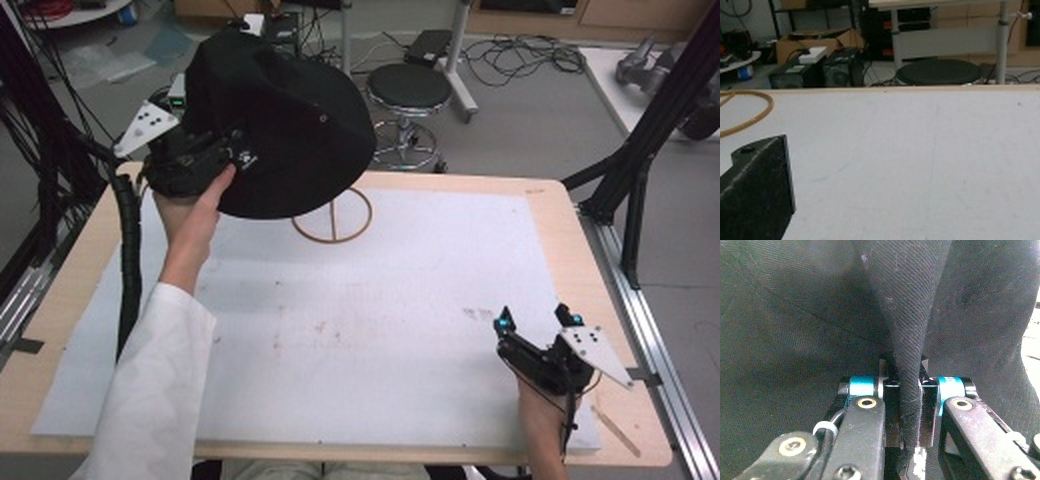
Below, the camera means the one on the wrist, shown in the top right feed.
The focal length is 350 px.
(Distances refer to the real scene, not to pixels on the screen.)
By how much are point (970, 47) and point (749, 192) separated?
1.950 m

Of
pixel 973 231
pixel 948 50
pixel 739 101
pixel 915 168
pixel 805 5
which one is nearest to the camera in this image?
pixel 973 231

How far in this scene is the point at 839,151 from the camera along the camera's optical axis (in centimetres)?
32.3

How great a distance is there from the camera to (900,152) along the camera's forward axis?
12.17 inches

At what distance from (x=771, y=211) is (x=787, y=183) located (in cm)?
1.2

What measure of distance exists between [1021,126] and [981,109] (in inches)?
2.19

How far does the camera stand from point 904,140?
32.9 cm

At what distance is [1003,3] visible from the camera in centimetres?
171.6

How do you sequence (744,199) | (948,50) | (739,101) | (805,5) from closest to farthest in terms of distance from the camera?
(744,199) → (739,101) → (948,50) → (805,5)

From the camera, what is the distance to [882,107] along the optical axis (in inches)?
15.99

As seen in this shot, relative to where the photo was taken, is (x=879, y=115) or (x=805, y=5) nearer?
(x=879, y=115)

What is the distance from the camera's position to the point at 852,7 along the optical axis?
9.849ft

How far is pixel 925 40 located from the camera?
75.05 inches

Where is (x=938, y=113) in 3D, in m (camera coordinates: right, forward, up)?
(0.064, 0.377, 0.007)

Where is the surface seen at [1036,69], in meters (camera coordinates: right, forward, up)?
(1.155, 2.509, 0.372)

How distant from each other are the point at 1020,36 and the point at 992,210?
2.567 m

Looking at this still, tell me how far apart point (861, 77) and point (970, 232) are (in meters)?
1.905

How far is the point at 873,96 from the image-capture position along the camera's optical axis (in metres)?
0.445

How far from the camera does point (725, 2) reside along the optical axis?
10.743 ft

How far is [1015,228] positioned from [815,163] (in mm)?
173

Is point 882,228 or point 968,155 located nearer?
point 882,228

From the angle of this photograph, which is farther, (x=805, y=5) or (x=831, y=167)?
(x=805, y=5)

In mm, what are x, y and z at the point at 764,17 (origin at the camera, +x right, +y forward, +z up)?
(-1053, 3314, 941)
